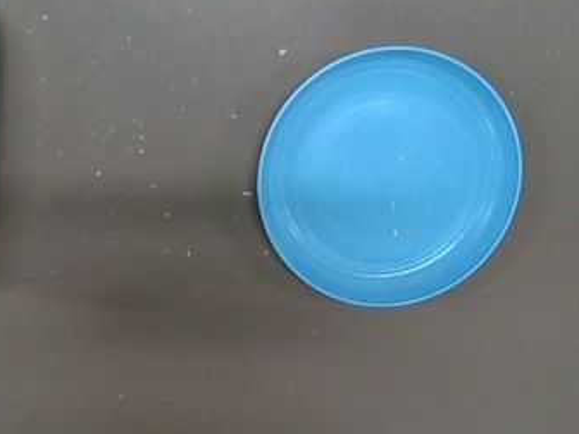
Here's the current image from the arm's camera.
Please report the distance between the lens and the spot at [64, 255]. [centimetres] 52.4 centimeters.
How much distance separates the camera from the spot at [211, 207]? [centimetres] 52.7 centimeters.
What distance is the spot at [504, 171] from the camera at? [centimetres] 53.3 centimeters.
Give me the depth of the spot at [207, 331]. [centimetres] 55.2 centimeters.
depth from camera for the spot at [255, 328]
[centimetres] 55.6 centimeters.
